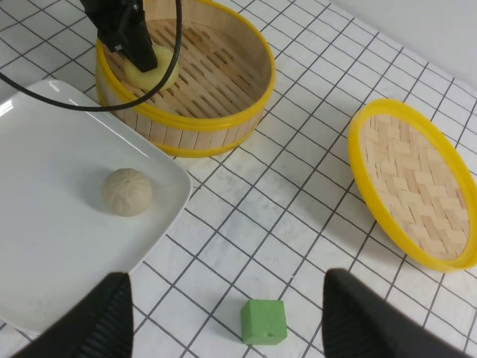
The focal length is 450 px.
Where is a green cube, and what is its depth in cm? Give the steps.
Position in the image: (264, 323)
Opposite edges: (241, 322), (285, 322)
Apparent span = 285 - 241 = 44 px
True span: about 4.2 cm
Distance = focal length * true span / apparent span = 450 * 4.2 / 44 = 43.0 cm
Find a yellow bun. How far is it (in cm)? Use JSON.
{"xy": [144, 80], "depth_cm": 54.0}
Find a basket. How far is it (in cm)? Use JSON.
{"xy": [199, 117], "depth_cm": 54.9}
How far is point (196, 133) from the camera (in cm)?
50.9
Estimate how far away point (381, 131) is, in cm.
57.2
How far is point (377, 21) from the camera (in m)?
0.77
